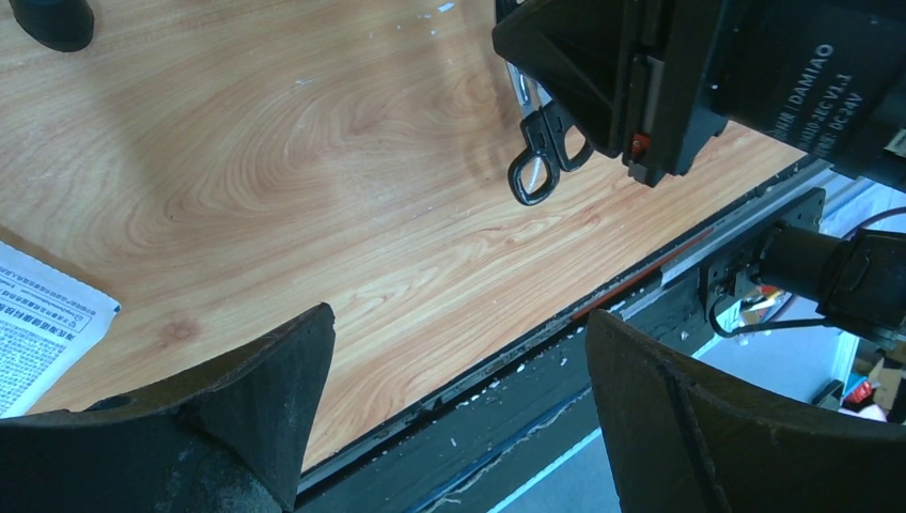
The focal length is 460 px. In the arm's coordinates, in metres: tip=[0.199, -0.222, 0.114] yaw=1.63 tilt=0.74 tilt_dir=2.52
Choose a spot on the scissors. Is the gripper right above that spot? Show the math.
Scissors: pixel (545, 125)
Where the gripper would land: (351, 232)
Gap right in the image ≈ 0.103 m
Gap up in the image ≈ 0.053 m
Image right, in the arm's axes = (cos(yaw), sin(yaw)) = (cos(1.63), sin(1.63)) = (-0.059, 0.998)
Image up, in the arm's axes = (-sin(yaw), cos(yaw)) = (-0.998, -0.059)
Move = gap right × image right + gap up × image up = 0.103 × (-0.059, 0.998) + 0.053 × (-0.998, -0.059) = (-0.059, 0.100) m
Target = tip + move = (0.199, -0.222) + (-0.059, 0.100) = (0.140, -0.122) m
Length of the move = √((-0.059)² + 0.100²) = 0.116 m
Lined up (within 0.02 m)? 0.116 ≥ 0.02, so no
